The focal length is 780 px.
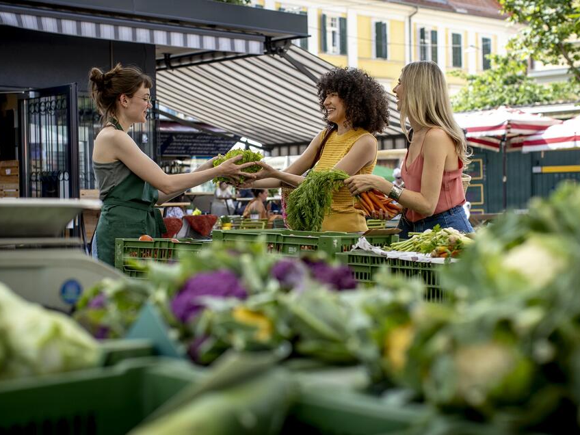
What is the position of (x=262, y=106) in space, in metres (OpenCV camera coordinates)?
(-0.55, -2.21, 15.56)

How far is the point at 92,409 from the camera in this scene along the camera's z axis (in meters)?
1.31

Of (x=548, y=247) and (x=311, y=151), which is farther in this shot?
(x=311, y=151)

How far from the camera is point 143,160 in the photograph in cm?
488

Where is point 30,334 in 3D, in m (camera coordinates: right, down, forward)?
(-0.44, 0.20, 1.33)

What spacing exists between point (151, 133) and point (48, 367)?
10.2m

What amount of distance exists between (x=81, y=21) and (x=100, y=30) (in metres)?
0.24

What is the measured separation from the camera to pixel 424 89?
480 centimetres

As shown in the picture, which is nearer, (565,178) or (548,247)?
(548,247)

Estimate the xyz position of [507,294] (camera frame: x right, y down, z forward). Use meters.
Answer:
(0.33, 0.12, 1.19)

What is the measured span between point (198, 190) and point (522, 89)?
10997 millimetres

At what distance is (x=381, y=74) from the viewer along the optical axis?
3691 centimetres

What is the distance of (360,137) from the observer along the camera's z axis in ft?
17.5

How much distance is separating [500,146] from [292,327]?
53.9 ft

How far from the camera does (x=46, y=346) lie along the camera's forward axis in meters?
1.32

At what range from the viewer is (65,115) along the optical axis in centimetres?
968

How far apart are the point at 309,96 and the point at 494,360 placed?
13.4 meters

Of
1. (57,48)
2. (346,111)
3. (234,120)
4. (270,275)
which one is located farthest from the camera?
(234,120)

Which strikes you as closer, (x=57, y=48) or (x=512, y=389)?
(x=512, y=389)

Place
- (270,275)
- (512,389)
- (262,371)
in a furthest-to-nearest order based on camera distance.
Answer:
(270,275) → (262,371) → (512,389)

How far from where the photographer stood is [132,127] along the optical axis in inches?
427

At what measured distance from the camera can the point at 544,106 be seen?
2304cm

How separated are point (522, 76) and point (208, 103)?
1344 cm
